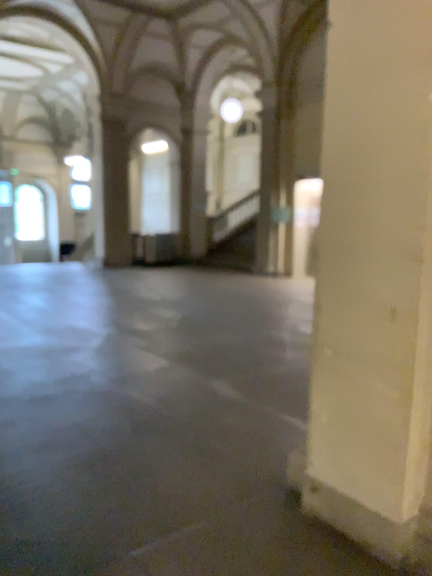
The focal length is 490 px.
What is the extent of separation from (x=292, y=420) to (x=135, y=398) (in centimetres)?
134

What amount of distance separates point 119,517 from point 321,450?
110 centimetres

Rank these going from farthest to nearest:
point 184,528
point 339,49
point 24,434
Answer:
point 24,434, point 184,528, point 339,49

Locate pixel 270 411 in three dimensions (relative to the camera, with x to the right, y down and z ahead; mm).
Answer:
(430, 1015, 3961)

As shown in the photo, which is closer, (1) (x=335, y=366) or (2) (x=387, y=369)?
(2) (x=387, y=369)

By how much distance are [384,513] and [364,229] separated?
1297 millimetres

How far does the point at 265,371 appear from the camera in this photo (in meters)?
4.90

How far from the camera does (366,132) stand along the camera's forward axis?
2.17 metres

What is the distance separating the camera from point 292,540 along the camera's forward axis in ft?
7.86

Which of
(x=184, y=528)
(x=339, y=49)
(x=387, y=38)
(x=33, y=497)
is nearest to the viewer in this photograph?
(x=387, y=38)

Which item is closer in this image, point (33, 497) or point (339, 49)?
point (339, 49)

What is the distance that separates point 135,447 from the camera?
3291mm

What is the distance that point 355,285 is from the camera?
7.48 feet

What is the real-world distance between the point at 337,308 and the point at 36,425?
245 cm

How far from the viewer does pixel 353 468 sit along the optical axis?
7.76ft

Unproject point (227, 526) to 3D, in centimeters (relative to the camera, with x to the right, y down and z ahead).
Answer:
(5, 122, 248)

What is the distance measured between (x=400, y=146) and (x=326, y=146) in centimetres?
40

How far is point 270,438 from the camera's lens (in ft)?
11.5

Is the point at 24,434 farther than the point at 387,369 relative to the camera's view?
Yes

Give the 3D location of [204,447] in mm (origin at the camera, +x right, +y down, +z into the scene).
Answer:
(-82, 1095, 3320)

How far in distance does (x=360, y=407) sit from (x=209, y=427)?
159 centimetres

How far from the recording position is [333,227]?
2.35m

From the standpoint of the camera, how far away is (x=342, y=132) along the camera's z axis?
2270 mm
